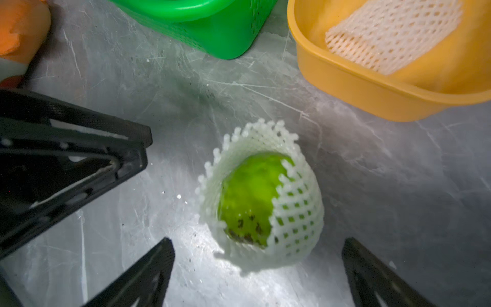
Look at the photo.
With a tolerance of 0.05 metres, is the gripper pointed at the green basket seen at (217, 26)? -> No
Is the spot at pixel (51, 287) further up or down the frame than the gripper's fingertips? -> Down
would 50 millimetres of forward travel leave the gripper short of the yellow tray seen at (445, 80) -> Yes
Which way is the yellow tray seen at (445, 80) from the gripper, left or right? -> Right
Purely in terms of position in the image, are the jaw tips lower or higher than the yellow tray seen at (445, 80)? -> Lower
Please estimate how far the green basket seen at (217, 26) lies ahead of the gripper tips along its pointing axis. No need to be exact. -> 12 centimetres
